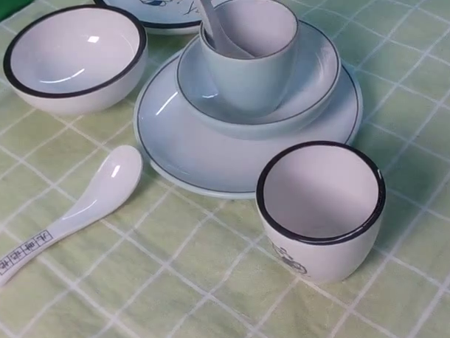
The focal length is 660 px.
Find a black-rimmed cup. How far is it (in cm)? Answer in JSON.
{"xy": [322, 188], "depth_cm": 43.0}
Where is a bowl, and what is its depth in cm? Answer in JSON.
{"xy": [76, 54], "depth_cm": 57.3}
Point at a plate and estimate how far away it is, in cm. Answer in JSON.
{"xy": [210, 162], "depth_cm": 50.3}
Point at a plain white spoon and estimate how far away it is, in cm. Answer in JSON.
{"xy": [116, 179], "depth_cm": 48.8}
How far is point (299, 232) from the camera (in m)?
0.417
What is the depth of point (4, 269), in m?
0.453
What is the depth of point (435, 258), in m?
0.446
